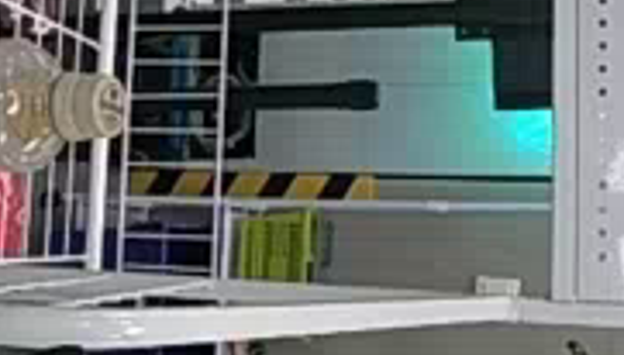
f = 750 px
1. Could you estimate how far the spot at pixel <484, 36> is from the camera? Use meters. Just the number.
1.43
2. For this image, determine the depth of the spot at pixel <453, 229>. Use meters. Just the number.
2.16
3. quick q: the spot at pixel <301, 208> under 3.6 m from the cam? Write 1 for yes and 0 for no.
1
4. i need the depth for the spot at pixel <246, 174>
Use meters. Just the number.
2.32
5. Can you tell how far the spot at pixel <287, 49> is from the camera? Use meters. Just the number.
2.39
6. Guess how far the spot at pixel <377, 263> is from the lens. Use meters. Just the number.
2.21
